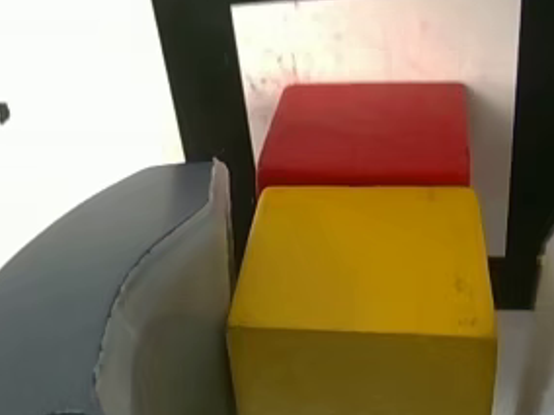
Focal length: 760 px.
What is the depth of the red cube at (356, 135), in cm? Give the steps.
Actual size ~ 4.0 cm
Endpoints: (265, 137), (468, 133)
Apparent size = sqrt((468 - 265)**2 + (137 - 133)**2) = 203 px
Depth = focal length * actual size / apparent size = 760 * 4.0 / 203 = 15.0 cm
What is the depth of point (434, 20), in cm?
16.3
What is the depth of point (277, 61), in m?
0.176
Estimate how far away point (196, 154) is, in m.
0.196
